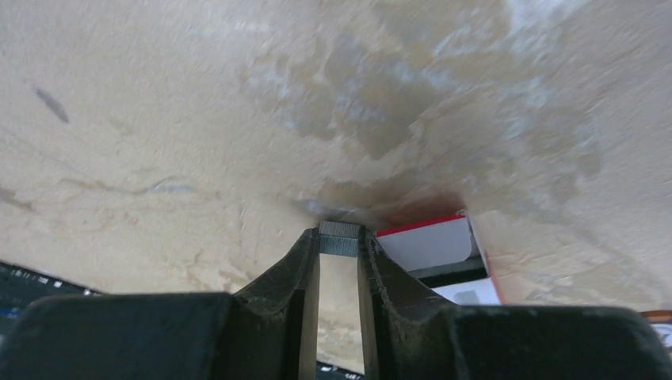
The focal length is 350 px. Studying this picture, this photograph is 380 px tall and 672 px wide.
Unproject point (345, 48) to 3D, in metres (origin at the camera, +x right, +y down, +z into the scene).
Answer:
(0.001, -0.044, 0.103)

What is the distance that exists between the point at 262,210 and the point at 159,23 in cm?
7.9

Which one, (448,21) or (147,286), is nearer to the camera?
(448,21)

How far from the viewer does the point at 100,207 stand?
0.545ft

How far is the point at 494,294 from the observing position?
14.8 cm

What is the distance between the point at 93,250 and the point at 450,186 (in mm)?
194

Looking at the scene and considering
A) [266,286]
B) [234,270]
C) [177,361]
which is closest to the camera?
[177,361]

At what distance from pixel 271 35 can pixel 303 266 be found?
0.229 feet

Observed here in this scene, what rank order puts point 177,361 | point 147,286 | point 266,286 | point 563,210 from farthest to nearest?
point 147,286 > point 563,210 > point 266,286 > point 177,361

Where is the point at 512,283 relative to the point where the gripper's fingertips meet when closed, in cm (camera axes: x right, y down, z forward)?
(8.3, 1.6, 1.4)

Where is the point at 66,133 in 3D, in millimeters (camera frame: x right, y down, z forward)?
(-113, -25, 138)

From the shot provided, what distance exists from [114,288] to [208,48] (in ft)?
0.599

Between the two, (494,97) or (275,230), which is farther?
(275,230)

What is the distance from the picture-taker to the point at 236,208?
0.505 ft

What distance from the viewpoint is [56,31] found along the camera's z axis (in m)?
0.111

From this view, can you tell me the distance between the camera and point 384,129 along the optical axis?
119mm

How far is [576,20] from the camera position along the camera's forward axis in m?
0.090

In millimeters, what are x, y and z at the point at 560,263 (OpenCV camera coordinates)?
(96, 30, 150)

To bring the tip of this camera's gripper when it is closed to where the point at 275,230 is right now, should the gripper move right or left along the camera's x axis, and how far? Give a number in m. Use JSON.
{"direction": "left", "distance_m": 0.029}

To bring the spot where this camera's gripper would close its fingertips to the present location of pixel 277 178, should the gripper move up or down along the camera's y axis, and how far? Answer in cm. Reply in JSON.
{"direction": "up", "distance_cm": 3.3}

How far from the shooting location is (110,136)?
137 mm

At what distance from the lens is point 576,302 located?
0.543ft

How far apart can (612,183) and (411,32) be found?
0.090 meters

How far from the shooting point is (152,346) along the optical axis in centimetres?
3.0

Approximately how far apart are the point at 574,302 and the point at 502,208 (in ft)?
0.249

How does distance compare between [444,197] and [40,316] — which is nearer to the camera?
[40,316]

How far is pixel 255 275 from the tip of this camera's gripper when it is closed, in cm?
6.1
